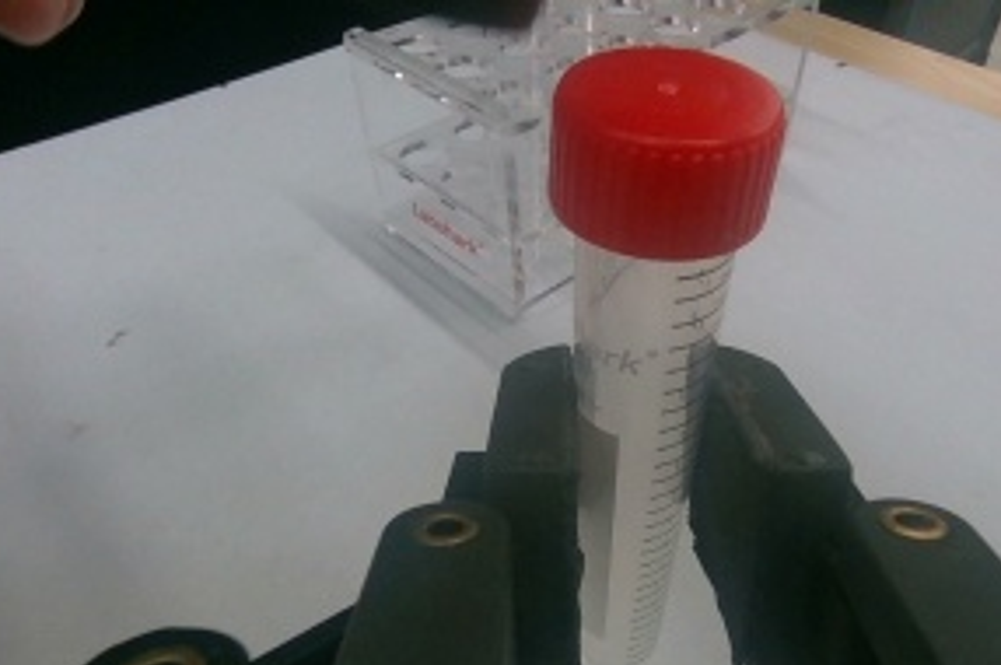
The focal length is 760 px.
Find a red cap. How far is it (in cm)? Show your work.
Position in the image: (666, 120)
Edges: (551, 154), (778, 154)
Size in pixels = 778 − 551 = 227 px
Actual size ≈ 2.0 cm
Depth = focal length × actual size ÷ size in pixels = 760 × 2.0 ÷ 227 = 6.7 cm
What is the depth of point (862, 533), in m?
0.073
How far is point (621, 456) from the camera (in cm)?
9.0
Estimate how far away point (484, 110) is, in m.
0.211
